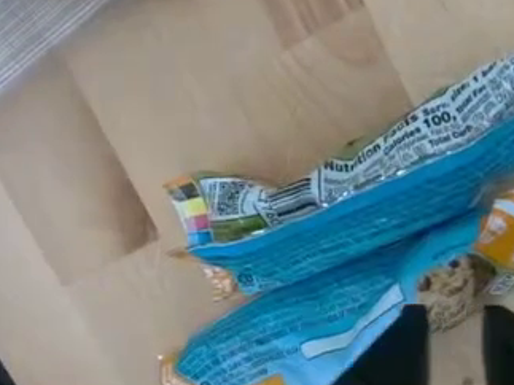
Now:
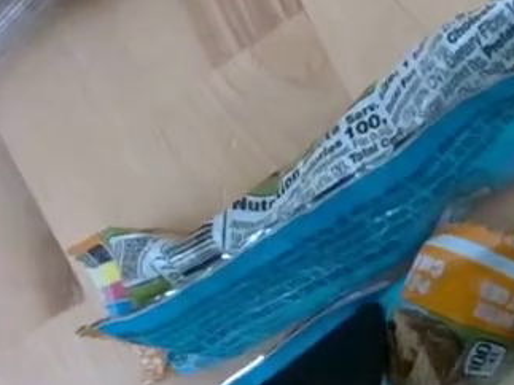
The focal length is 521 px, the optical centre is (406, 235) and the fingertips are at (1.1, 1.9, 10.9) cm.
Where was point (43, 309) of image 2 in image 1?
[120, 246]
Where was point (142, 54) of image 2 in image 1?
[221, 32]
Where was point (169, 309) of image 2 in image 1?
[264, 240]
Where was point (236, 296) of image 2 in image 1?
[317, 235]
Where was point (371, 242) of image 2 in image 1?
[431, 204]
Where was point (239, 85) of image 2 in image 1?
[306, 63]
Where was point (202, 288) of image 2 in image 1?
[296, 227]
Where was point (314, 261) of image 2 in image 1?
[385, 214]
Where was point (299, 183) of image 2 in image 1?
[382, 155]
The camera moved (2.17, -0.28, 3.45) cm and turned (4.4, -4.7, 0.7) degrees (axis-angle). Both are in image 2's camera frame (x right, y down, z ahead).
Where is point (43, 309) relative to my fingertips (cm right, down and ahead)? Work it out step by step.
Match in image 1: (120, 246)
Lens distortion: small
With the camera's turn undone = (120, 246) rotated by (-4.4, 4.7, -0.7) degrees = (173, 288)
Disparity in x = 173 - 43 = 130 px
Pixels from centre = 173 - 406 = -233 px
Depth = (focal length * move right - pixels from centre * move ahead) / disparity = (521 * 2.17 - (-233) * 3.45) / 130 = (1130.57 - (-803.85)) / 130 = 1934.42 / 130 = 14.9 cm
Right of the camera = (x - centre x) * depth / focal length = (43 - 406) * 14.9 / 521 = -10.4 cm
Down from the camera = (y - centre y) * depth / focal length = (309 - 235) * 14.9 / 521 = 2.1 cm
From the fingertips = (right, down, depth) - fingertips = (-10.4, 2.1, 14.9) - (1.1, 1.9, 10.9) = (-11.5, 0.2, 4.0) cm
Between the fingers? no
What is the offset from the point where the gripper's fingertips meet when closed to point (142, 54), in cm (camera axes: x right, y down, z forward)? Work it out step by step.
Match in image 1: (221, 32)
Lens distortion: small
With the camera's turn undone = (221, 32) rotated by (-4.4, 4.7, -0.7) degrees = (270, 83)
Disparity in x = 270 - 142 = 128 px
Pixels from centre = 270 - 406 = -136 px
Depth = (focal length * move right - pixels from centre * move ahead) / disparity = (521 * 2.17 - (-136) * 3.45) / 128 = (1130.57 - (-469.2)) / 128 = 1599.77 / 128 = 12.5 cm
Right of the camera = (x - centre x) * depth / focal length = (142 - 406) * 12.5 / 521 = -6.3 cm
Down from the camera = (y - centre y) * depth / focal length = (54 - 235) * 12.5 / 521 = -4.3 cm
From the fingertips = (right, down, depth) - fingertips = (-6.3, -4.3, 12.5) - (1.1, 1.9, 10.9) = (-7.4, -6.2, 1.6) cm
Between the fingers? no
